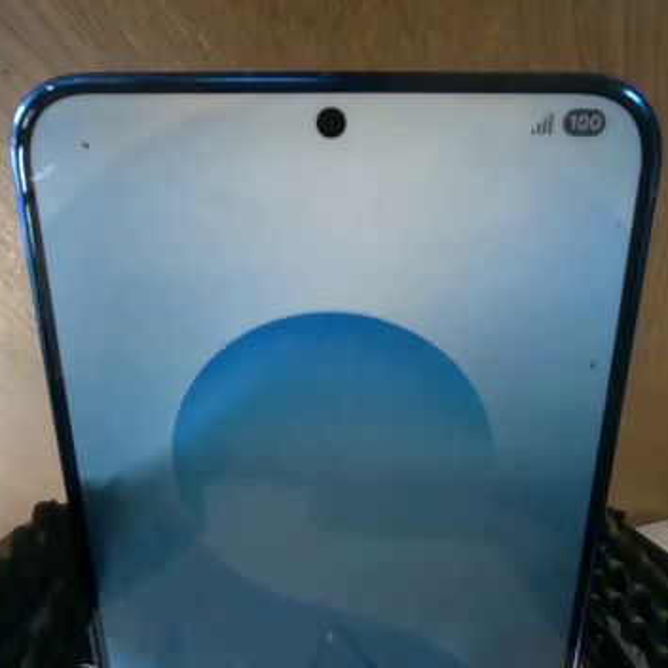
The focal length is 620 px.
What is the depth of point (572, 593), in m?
0.09
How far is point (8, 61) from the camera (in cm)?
18.1
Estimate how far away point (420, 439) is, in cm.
8.2
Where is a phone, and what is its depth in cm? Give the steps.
Pixel: (336, 249)
Edges: (48, 371), (625, 371)
Apparent size = 625 - 48 = 577 px
Actual size ~ 7.5 cm
Depth = focal length * actual size / apparent size = 620 * 7.5 / 577 = 8.1 cm
